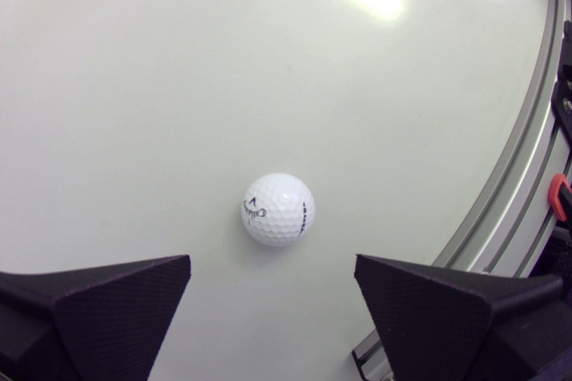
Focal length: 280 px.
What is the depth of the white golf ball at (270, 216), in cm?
15.7
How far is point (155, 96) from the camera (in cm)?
18.0
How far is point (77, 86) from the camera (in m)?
0.18
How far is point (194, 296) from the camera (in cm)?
19.4
